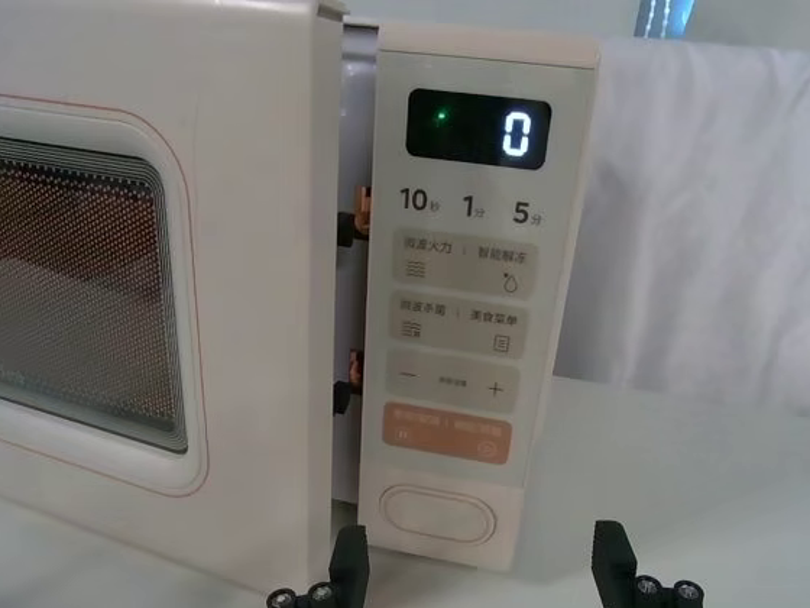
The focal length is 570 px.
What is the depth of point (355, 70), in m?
0.212
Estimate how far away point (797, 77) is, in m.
0.501
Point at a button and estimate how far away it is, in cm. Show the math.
Pixel: (440, 514)
Endpoints: (381, 502), (494, 525)
Size in the image = sqrt((494 - 381)**2 + (525 - 502)**2) = 115 px
True size ~ 5.7 cm
Depth = focal length * true size / size in the image = 570 * 5.7 / 115 = 28.3 cm
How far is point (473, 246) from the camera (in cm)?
22.9
